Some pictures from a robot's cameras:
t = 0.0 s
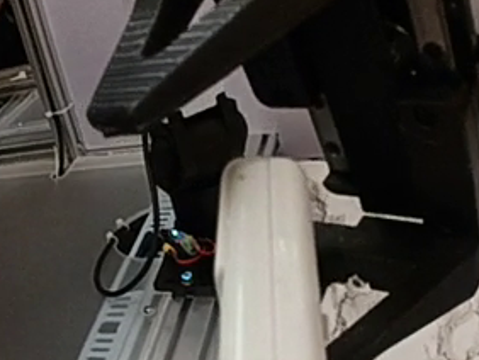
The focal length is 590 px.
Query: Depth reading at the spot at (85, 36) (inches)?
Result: ~29.5in
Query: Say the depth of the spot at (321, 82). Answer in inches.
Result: ~7.0in
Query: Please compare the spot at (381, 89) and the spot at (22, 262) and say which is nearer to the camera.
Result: the spot at (381, 89)
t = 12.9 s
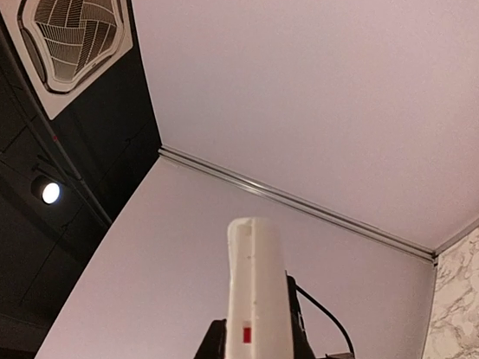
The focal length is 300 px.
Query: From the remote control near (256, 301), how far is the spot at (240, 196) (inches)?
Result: ~33.4in
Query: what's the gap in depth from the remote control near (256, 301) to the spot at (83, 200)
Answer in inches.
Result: ~108.2in
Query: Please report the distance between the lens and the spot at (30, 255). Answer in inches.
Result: ~98.5in
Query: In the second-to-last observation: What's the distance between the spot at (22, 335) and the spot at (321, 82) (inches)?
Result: ~17.5in
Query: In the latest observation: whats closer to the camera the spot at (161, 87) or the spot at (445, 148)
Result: the spot at (445, 148)
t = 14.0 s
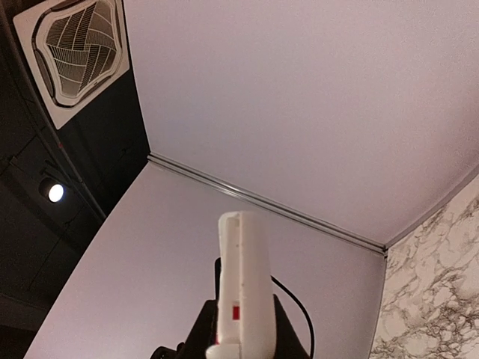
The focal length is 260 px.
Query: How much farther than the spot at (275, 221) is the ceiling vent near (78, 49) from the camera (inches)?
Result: ~20.9in
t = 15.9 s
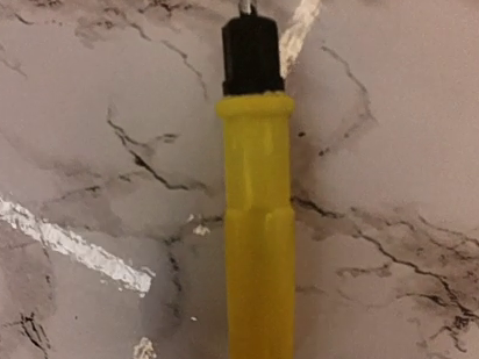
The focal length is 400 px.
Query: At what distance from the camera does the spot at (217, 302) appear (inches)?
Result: ~4.3in
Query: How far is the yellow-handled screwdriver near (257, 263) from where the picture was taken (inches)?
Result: ~3.5in
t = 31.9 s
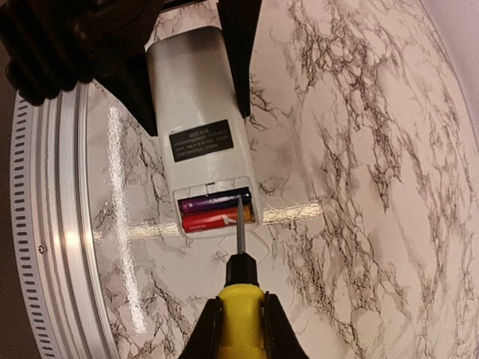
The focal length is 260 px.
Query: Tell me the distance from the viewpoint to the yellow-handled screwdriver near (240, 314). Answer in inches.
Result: ~3.1in
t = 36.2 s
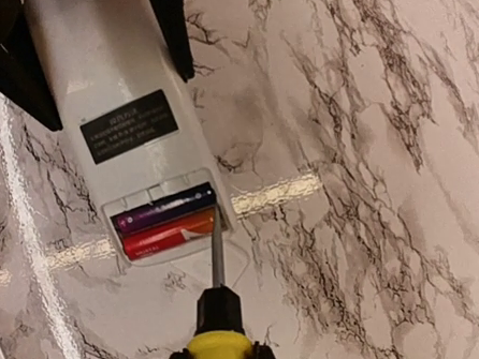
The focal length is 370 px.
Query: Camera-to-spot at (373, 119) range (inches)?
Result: ~12.3in
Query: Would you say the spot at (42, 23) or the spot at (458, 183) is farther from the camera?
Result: the spot at (458, 183)
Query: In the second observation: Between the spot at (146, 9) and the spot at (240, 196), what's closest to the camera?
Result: the spot at (146, 9)
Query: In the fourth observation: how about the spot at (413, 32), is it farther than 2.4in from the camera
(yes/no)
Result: yes
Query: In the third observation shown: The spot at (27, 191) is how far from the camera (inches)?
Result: ~81.5in
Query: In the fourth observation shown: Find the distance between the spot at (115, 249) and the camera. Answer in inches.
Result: ~4.3in
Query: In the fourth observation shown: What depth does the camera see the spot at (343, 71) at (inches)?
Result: ~4.0in
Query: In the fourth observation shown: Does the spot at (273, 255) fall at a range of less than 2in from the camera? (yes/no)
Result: no
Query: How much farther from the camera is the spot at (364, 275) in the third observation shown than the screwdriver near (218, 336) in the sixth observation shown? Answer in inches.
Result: 27.0in
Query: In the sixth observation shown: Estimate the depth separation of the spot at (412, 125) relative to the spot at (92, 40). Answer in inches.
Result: ~7.7in
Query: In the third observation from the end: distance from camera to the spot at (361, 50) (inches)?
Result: ~3.9in
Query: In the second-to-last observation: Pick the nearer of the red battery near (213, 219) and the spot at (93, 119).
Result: the red battery near (213, 219)
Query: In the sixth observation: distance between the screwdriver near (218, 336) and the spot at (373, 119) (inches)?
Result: ~10.7in
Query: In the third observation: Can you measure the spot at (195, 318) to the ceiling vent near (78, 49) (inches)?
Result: ~70.0in
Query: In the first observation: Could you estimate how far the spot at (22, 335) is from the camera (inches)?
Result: ~20.3in
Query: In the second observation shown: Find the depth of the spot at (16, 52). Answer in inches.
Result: ~48.1in
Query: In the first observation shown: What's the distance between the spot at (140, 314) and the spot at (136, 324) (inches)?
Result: ~0.5in
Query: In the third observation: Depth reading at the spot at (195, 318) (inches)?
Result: ~26.0in
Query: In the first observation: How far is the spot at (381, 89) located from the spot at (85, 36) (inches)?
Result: ~25.7in
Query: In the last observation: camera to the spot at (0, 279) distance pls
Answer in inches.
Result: ~8.9in
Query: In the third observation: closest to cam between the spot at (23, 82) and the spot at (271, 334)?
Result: the spot at (271, 334)
